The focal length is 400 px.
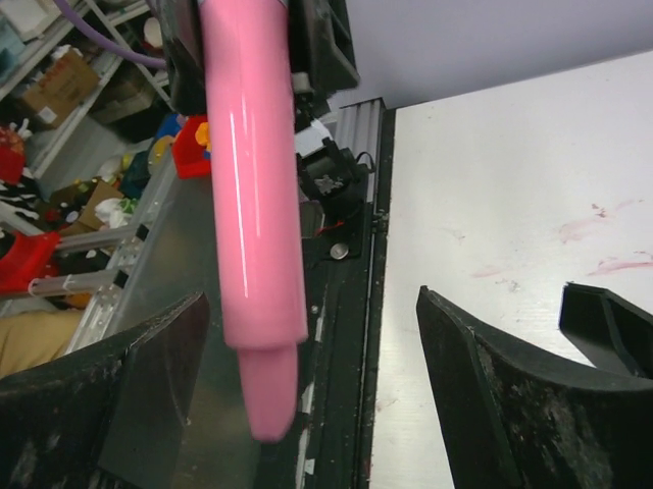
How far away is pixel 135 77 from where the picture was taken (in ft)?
8.065

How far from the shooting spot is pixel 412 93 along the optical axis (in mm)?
805

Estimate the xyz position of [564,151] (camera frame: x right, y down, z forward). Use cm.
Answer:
(34.8, -14.1, 58.6)

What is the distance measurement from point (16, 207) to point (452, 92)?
6.274ft

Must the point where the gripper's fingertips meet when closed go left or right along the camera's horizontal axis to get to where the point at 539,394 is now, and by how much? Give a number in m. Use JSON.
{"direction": "right", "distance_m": 0.040}

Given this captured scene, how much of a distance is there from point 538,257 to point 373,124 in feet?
1.371

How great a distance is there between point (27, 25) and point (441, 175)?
7.364 ft

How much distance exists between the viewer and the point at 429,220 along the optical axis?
608 mm

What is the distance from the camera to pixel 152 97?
8.385ft

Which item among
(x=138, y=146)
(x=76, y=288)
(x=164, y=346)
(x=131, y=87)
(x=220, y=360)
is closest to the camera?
(x=164, y=346)

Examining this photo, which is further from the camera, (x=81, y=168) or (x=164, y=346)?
(x=81, y=168)

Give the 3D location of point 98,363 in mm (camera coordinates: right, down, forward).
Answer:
(-48, 24, 82)

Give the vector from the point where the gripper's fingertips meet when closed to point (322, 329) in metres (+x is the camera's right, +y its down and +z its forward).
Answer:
(-0.003, 0.098, 0.420)

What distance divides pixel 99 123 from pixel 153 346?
3.139m

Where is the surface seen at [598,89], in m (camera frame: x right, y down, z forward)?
(0.426, -0.250, 0.626)

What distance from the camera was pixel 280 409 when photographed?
137 mm

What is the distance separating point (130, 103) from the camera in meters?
2.546

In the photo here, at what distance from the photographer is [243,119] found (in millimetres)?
145

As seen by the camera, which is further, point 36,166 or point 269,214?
point 36,166

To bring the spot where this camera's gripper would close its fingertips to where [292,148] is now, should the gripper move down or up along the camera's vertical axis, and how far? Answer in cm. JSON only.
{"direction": "up", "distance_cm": 5.7}

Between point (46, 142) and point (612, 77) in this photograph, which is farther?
point (46, 142)

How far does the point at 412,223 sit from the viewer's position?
2.026 feet

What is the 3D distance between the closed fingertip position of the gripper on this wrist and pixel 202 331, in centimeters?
4.1

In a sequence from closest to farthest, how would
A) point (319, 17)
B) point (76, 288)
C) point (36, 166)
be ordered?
point (319, 17) → point (76, 288) → point (36, 166)

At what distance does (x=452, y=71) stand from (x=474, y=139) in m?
0.176

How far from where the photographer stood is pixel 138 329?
0.104 metres

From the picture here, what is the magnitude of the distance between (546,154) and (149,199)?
832mm
